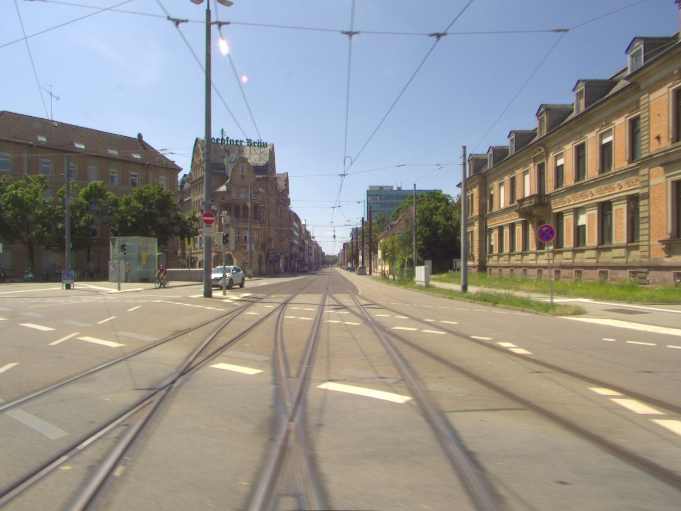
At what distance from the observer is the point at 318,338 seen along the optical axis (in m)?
8.85

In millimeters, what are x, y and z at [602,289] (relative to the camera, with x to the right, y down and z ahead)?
(13889, 1724, 22543)

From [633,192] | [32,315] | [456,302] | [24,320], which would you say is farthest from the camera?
[633,192]

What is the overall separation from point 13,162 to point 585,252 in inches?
2301

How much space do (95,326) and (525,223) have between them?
35240 mm

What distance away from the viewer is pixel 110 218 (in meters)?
49.7

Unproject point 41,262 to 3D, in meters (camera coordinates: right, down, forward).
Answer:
(-36.25, 0.78, 49.51)

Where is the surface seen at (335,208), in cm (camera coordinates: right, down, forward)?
(-40, -317, 2932)

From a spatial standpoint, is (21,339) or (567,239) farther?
(567,239)

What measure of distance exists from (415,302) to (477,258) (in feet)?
97.1

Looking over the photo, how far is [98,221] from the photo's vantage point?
5430 cm

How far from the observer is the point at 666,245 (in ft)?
65.8

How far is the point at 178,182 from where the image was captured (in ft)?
204

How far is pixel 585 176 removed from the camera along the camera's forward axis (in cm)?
2859

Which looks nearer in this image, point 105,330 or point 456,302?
point 105,330

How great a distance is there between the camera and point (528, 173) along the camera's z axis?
36448mm

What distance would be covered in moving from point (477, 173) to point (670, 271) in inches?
1164

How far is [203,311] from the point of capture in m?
14.0

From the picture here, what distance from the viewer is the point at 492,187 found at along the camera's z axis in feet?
144

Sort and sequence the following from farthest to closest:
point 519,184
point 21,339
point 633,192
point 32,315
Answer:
point 519,184, point 633,192, point 32,315, point 21,339

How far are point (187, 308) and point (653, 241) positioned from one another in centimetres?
2204

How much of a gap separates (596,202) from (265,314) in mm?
23587

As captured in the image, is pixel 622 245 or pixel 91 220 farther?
pixel 91 220
